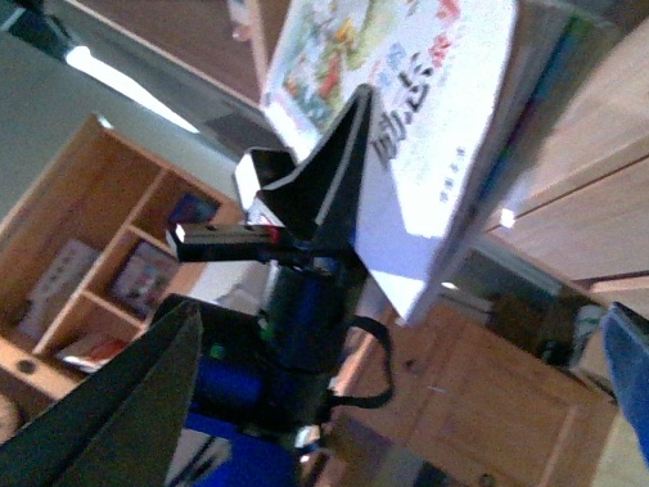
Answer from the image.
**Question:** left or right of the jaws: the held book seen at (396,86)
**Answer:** Right, that's it.

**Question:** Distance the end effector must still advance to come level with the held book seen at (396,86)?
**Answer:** 6.9 inches more.

